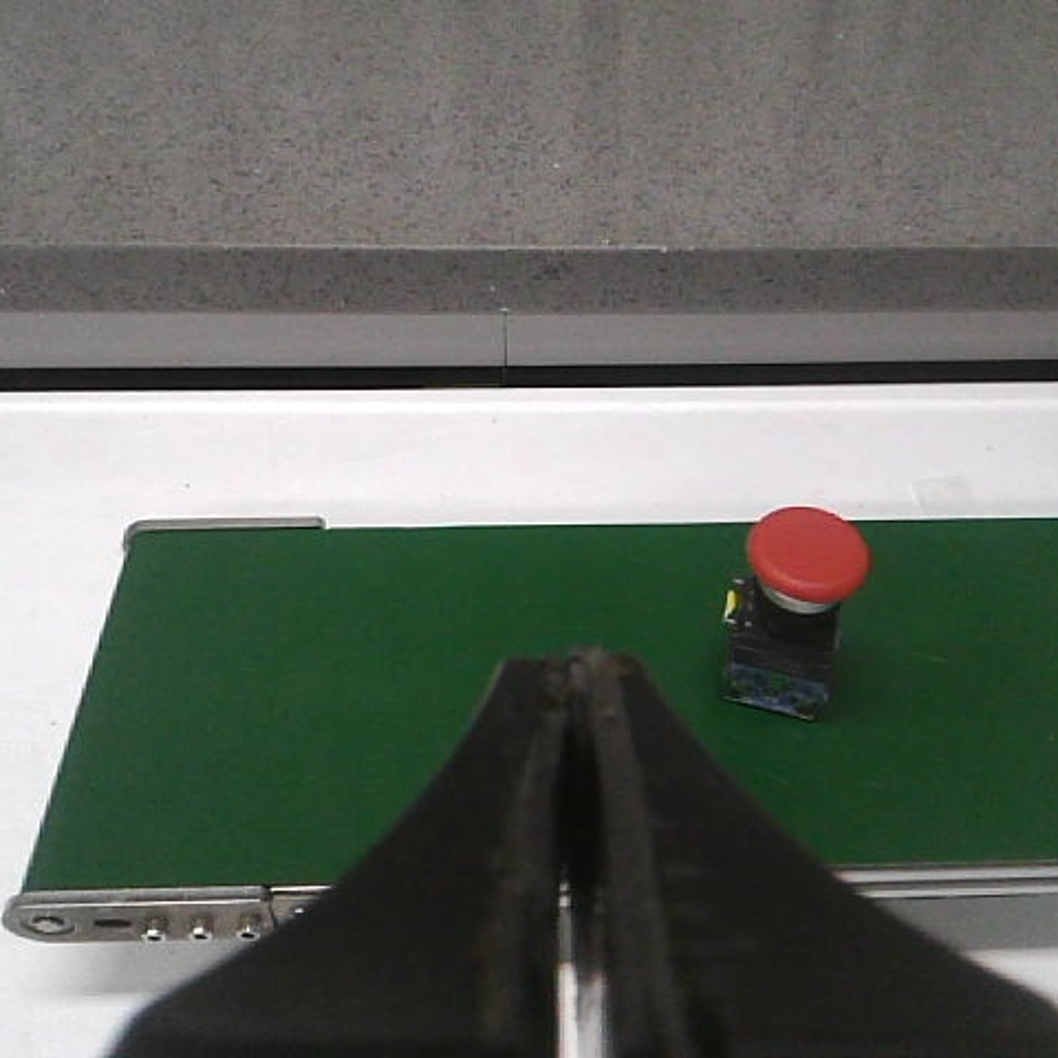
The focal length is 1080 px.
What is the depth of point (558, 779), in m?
0.087
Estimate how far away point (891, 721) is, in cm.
38.8
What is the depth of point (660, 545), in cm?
44.4
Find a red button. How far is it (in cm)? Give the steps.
Position in the image: (807, 552)
Opposite edges: (748, 555), (869, 555)
Span in pixels = 869 - 748 = 121 px
True span ≈ 4.0 cm
Depth = focal length · true span / span in pixels = 1080 · 4.0 / 121 = 35.7 cm
